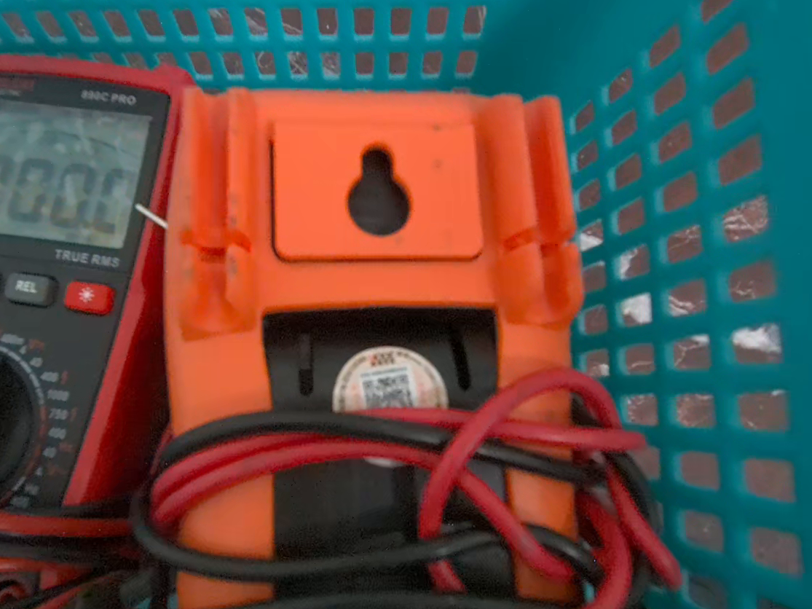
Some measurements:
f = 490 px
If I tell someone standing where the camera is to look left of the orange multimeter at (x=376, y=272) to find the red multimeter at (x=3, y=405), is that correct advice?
Yes.

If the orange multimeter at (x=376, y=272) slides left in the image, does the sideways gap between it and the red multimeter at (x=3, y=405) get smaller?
Yes.

